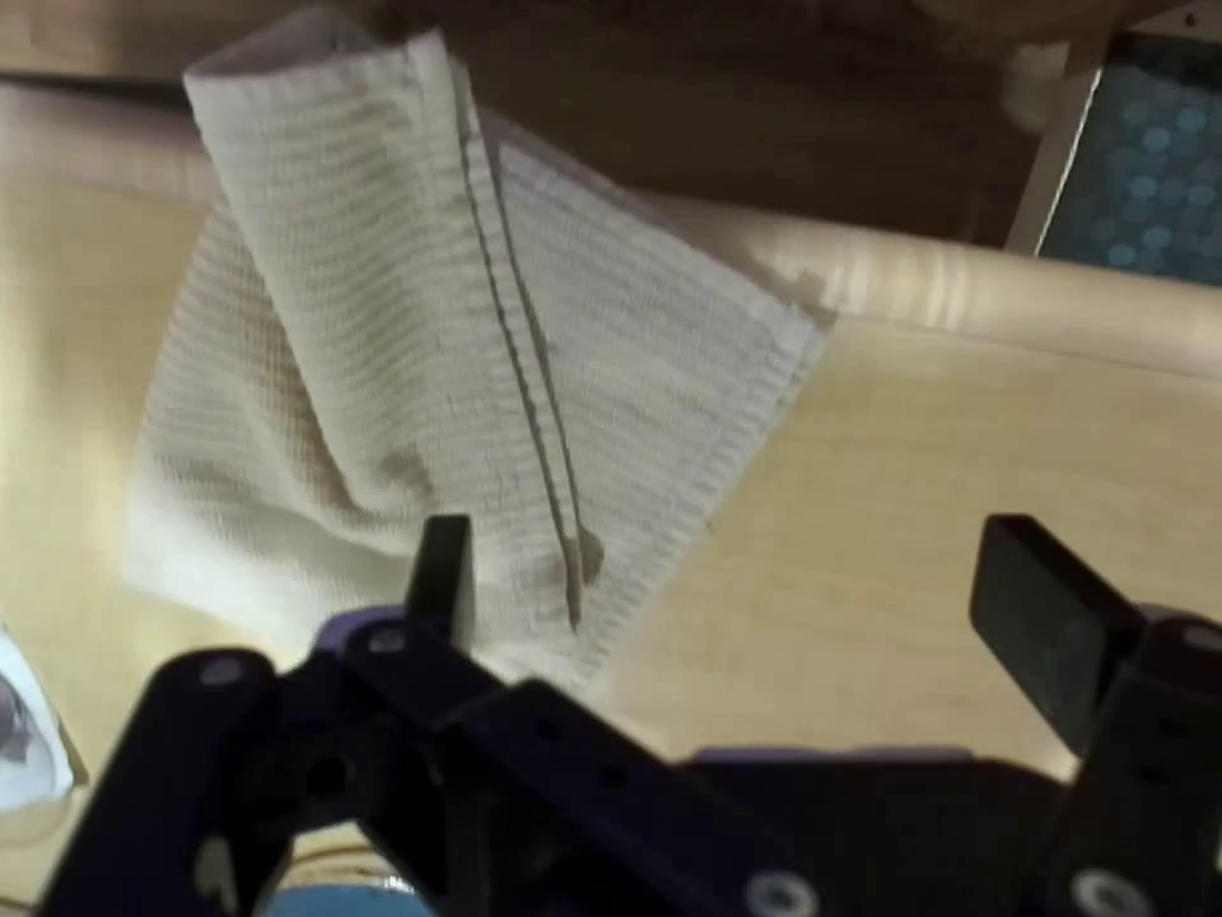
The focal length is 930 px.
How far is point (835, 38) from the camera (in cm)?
99.3
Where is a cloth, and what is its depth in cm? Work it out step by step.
Position in the image: (372, 317)
Edge pixels: (198, 246), (668, 574)
Apparent size = √((668 − 198)² + (574 − 246)²) = 573 px
Real size ≈ 19.5 cm
Depth = focal length × real size / apparent size = 930 × 19.5 / 573 = 31.6 cm
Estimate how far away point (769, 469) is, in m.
0.33
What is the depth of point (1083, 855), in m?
0.07
